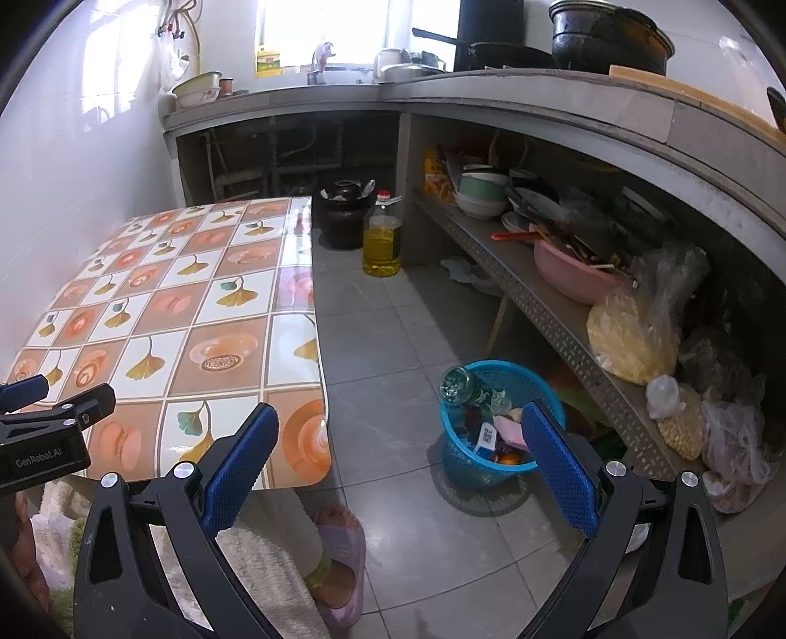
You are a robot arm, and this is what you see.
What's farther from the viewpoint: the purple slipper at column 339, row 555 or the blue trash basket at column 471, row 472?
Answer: blue trash basket
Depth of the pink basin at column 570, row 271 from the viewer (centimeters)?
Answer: 48.0
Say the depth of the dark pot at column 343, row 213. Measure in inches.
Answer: 48.1
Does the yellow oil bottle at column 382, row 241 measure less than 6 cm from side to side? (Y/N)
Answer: N.
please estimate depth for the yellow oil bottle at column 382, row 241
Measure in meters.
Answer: 1.130
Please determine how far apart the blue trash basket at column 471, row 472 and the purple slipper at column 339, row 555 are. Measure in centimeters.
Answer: 29.5
